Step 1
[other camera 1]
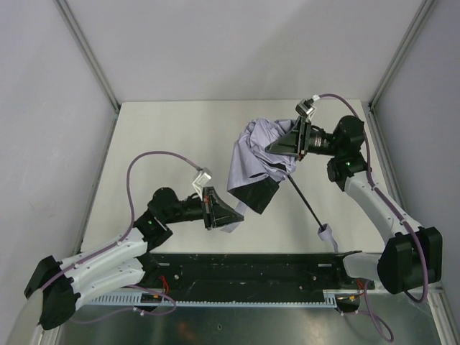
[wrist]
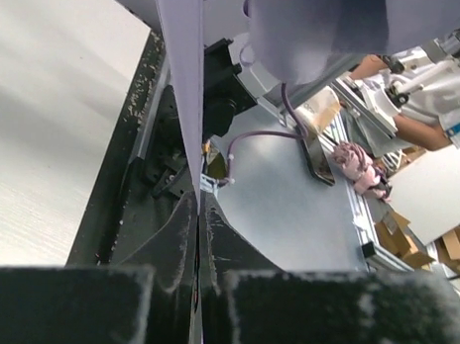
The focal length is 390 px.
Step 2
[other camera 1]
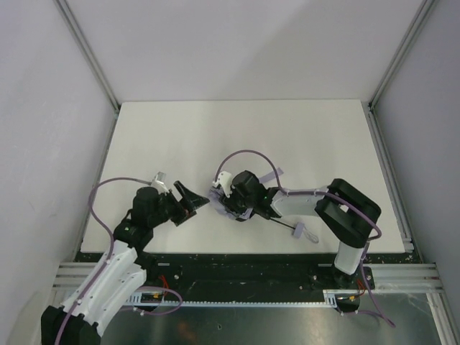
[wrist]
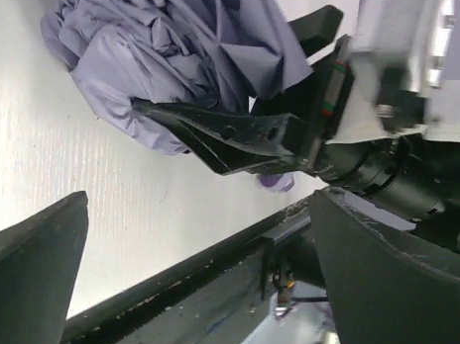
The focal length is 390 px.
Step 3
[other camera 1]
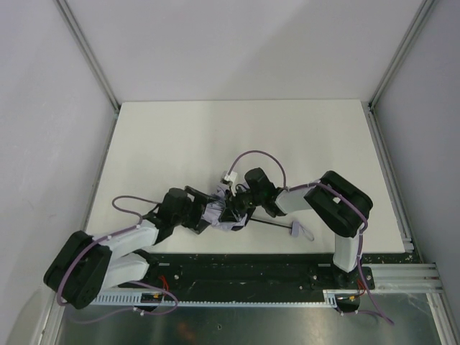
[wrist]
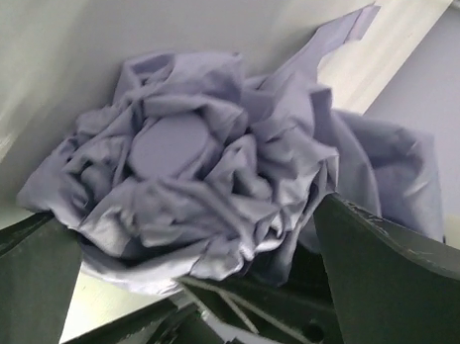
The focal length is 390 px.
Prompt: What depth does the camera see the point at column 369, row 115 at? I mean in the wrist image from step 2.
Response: The point at column 369, row 115 has a depth from the camera of 18.4 cm.

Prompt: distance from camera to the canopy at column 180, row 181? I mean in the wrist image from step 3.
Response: The distance from the camera to the canopy at column 180, row 181 comes out to 11.6 cm.

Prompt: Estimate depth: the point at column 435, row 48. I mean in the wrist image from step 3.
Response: In camera coordinates, the point at column 435, row 48 has a depth of 82.6 cm.

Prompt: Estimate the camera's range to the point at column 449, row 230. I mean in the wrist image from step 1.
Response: The point at column 449, row 230 sits 386.4 cm from the camera.

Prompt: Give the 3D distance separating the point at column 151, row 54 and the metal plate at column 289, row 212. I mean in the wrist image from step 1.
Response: The distance separating the point at column 151, row 54 and the metal plate at column 289, row 212 is roughly 35.1 cm.

